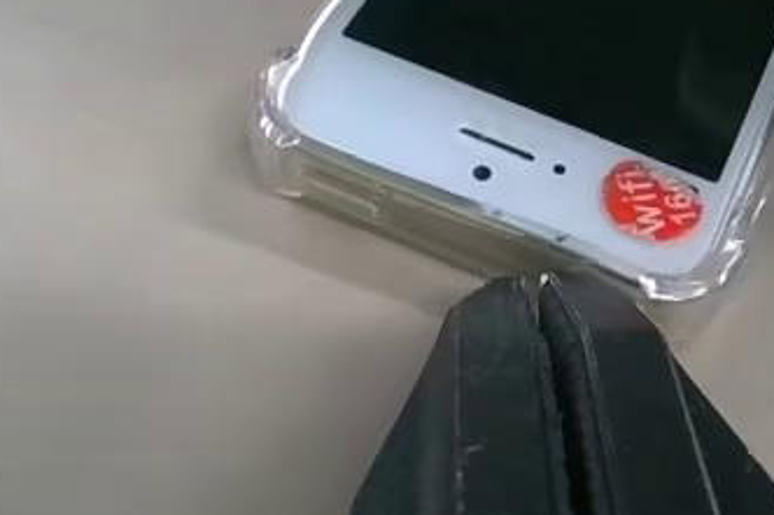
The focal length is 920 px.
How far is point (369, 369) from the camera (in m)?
0.10
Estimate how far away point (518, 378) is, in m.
0.07
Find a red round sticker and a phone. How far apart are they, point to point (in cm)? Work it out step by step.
Red round sticker: pixel (649, 203), depth ~ 10.5 cm
Phone: pixel (567, 45), depth ~ 11.8 cm
Difference in the image plane ~ 2.3 cm
Depth difference = 11.8 - 10.5 = 1.3 cm
Distance = sqrt(difference in the image plane**2 + depth difference**2) = sqrt(2.3**2 + 1.3**2) = 2.6 cm
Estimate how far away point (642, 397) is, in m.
0.07
